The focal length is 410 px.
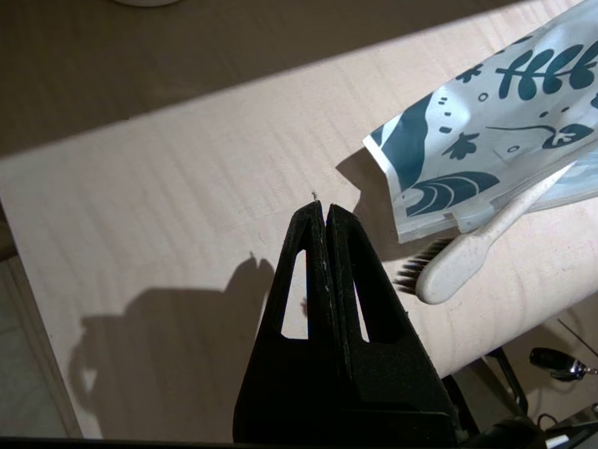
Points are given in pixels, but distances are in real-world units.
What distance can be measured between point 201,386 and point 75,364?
0.202 feet

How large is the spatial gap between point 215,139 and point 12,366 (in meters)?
0.900

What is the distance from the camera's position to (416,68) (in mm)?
261

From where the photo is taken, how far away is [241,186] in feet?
0.736

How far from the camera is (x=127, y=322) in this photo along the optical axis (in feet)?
0.655

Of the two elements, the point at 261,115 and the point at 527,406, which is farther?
the point at 527,406

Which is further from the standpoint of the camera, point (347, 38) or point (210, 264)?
point (347, 38)

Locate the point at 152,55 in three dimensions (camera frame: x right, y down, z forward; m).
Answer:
(-0.083, -0.095, 0.227)

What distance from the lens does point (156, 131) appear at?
0.220 m

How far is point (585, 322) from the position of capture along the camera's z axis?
1.070m

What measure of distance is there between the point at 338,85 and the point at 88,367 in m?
0.206

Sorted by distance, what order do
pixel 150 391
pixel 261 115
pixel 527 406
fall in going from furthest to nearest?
pixel 527 406, pixel 261 115, pixel 150 391

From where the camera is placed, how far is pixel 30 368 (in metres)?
0.841

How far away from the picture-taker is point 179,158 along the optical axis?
8.65 inches

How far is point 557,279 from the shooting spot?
0.256 meters

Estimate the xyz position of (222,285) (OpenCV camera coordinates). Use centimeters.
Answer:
(-4.1, 3.2, 21.3)

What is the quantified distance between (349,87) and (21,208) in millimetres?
193

